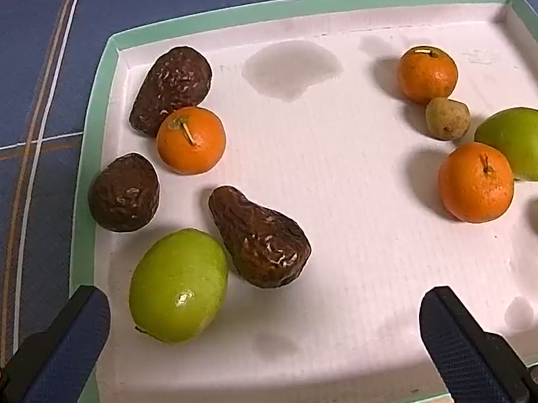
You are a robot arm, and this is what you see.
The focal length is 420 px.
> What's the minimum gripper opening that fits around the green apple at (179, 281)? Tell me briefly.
Approximately 1.5 inches.
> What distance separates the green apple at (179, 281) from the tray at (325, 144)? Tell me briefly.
Around 4.4 inches, point to point.
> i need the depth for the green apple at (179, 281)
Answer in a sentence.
Its depth is about 6.3 inches.
